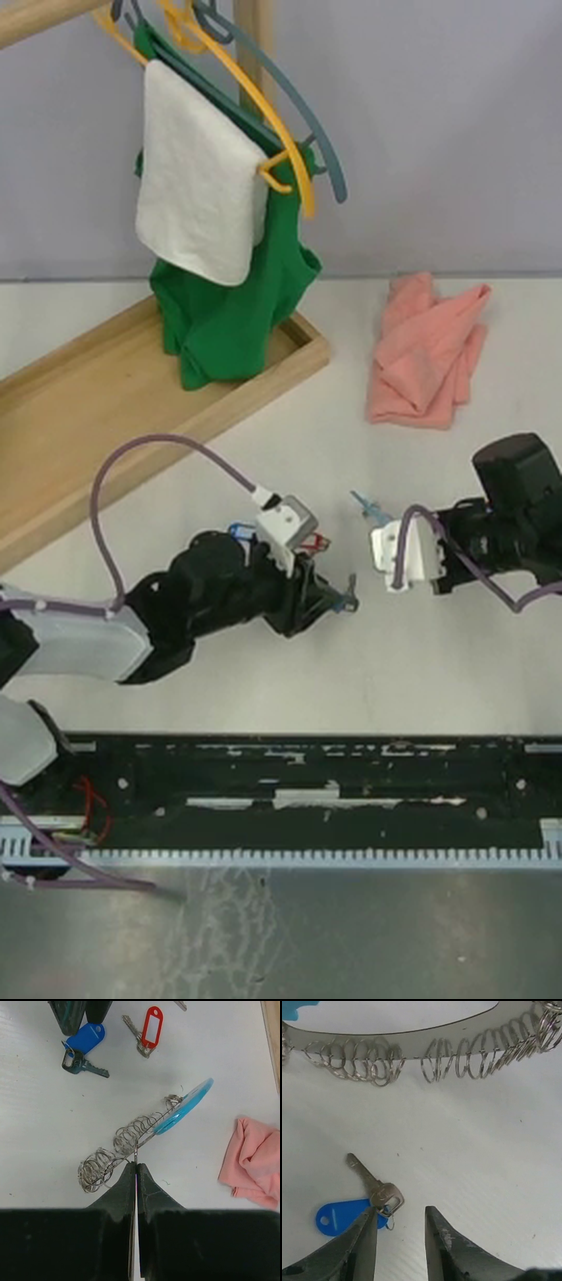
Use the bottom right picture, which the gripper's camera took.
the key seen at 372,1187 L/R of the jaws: left
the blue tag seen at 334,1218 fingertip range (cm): 5.8
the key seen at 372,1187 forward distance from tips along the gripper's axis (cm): 4.2
